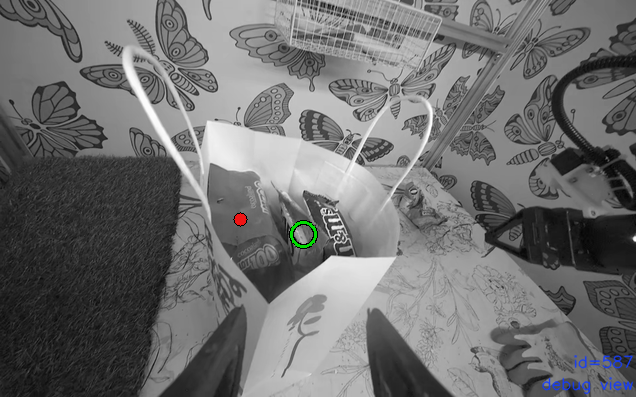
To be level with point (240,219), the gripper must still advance 5.2 in.
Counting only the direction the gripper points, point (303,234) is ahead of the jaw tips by 5.4 in.
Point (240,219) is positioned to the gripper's left.
